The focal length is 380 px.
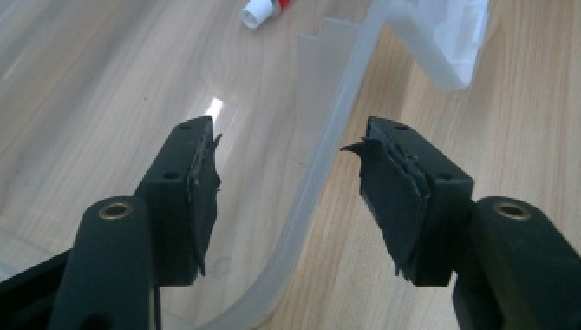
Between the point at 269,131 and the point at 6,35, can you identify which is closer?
the point at 269,131

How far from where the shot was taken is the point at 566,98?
213 mm

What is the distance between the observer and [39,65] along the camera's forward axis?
23.0 centimetres

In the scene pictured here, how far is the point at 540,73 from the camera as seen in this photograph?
0.22 m

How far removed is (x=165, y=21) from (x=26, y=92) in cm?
9.8

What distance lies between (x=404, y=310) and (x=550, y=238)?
0.367 feet

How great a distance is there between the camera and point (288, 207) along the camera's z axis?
189 millimetres

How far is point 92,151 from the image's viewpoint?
20.3 cm

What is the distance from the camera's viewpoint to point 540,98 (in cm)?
21.4

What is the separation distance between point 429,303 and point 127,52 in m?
0.22

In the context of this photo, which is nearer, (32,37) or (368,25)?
(368,25)

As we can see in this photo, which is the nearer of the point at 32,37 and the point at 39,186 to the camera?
the point at 39,186

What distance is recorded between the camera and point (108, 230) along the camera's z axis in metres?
0.07

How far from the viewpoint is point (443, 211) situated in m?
0.08

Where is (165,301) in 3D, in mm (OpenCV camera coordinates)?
(-57, 62, 170)

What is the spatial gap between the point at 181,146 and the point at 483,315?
0.07 m

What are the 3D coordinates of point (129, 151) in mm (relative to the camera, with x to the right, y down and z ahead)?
(-90, -7, 203)

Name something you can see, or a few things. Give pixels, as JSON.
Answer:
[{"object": "corner wall", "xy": [328, 153]}]
